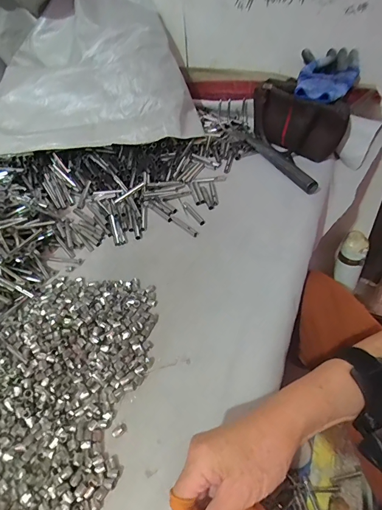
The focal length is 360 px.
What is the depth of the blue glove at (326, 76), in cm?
70.5
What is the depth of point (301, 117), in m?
0.703
